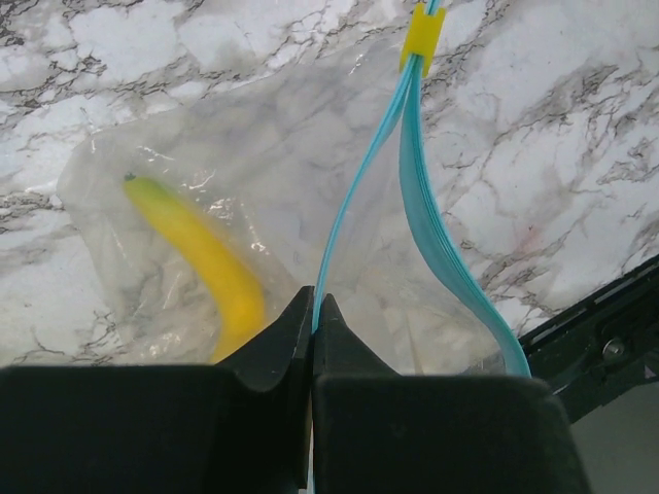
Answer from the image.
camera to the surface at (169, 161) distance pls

approximately 265 millimetres

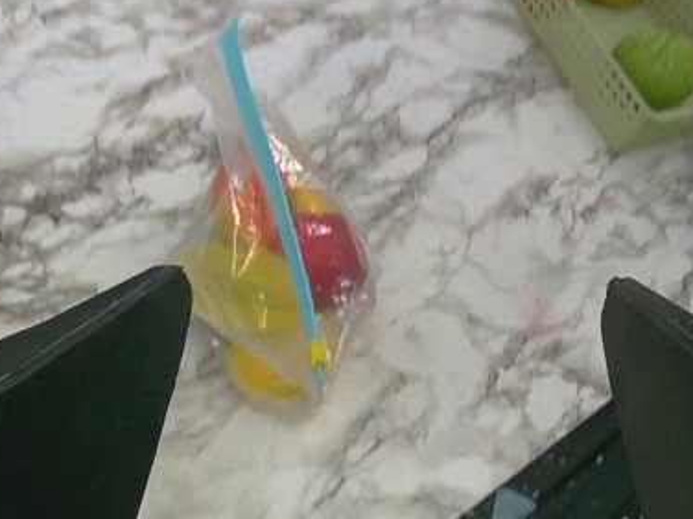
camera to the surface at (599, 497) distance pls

approximately 589 millimetres

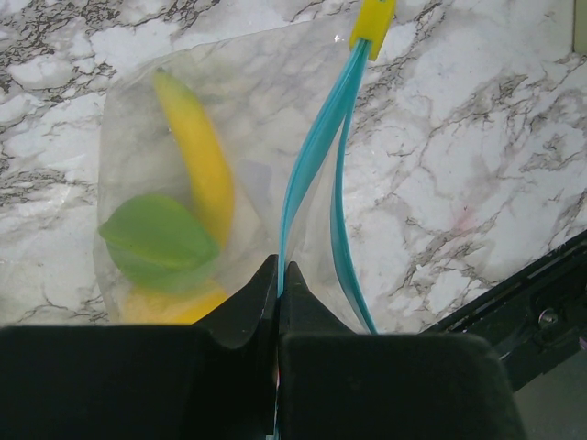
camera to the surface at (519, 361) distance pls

approximately 443 millimetres

